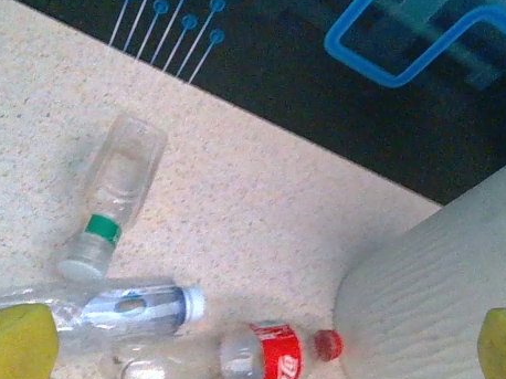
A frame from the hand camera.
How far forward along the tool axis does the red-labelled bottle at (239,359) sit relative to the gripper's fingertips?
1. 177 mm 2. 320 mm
1.
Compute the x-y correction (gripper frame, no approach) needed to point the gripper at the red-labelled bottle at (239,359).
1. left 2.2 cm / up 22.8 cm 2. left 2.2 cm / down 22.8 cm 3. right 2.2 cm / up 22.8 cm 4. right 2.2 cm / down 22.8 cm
2.
